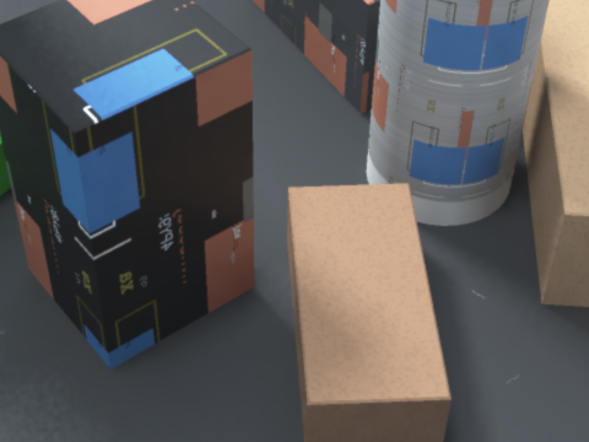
closer one? the surface at (433, 152) / the surface at (63, 139)
Answer in JSON.

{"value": "surface at (63, 139)"}

closer one? the surface at (75, 143) / the surface at (196, 213)
Answer in JSON.

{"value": "surface at (75, 143)"}

closer one? the box at (128, 156) / the surface at (515, 59)
Answer in JSON.

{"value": "box at (128, 156)"}

closer one? the surface at (431, 213) / the surface at (103, 224)
Answer in JSON.

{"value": "surface at (103, 224)"}

What's the distance between the box at (128, 156) and the surface at (431, 213), in millimeters? Answer in JSON.

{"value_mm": 169}

